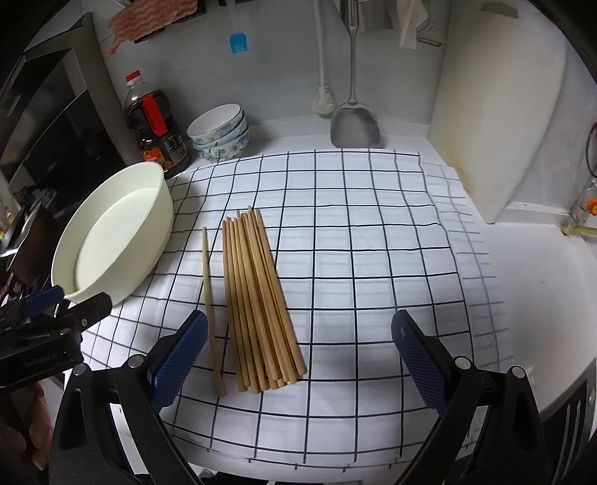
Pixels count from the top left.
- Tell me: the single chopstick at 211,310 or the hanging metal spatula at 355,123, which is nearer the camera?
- Going with the single chopstick.
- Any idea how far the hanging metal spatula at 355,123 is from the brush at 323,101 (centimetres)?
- My estimate is 9.4cm.
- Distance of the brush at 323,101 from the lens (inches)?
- 15.1in.
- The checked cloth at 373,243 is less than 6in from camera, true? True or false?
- False.
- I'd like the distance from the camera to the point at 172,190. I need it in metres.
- Looks like 0.393m.
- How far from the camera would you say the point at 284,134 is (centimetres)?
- It's roughly 45.9cm from the lens.
